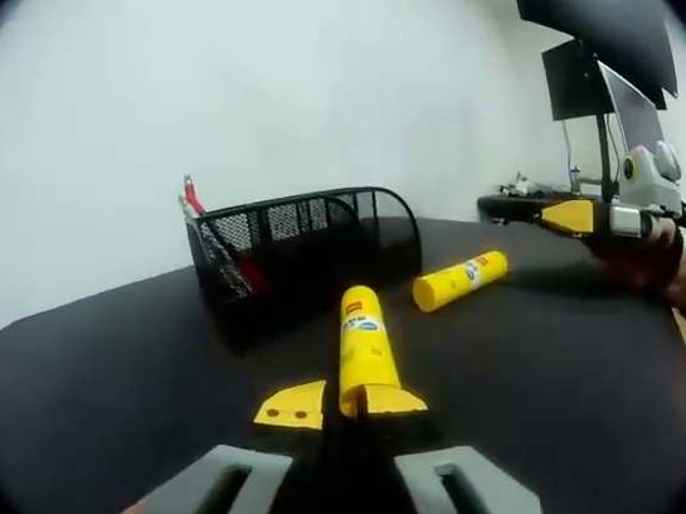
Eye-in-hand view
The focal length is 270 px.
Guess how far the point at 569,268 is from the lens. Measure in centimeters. About 24.3 centimeters from the camera.
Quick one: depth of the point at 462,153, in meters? 1.038 meters or so.
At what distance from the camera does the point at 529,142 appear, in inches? 59.2 inches or so.
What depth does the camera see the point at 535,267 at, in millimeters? Its depth is about 266 millimeters.
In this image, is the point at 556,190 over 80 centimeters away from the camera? Yes
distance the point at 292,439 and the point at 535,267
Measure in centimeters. About 32.5 centimeters, straight-line.
